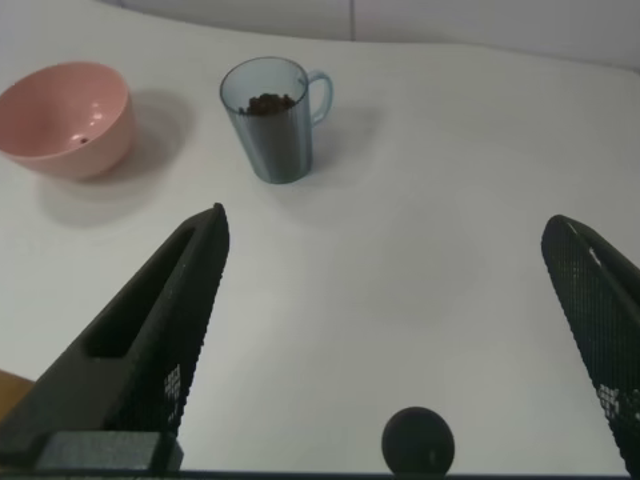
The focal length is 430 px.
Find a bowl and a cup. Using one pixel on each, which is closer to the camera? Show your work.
Bowl: pixel (60, 115), depth: about 51.3 cm
Cup: pixel (274, 134), depth: about 41.5 cm
Depths: 41.5 < 51.3
Closer: cup
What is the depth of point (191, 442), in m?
0.354
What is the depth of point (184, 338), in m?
0.093
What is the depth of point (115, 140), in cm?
45.3
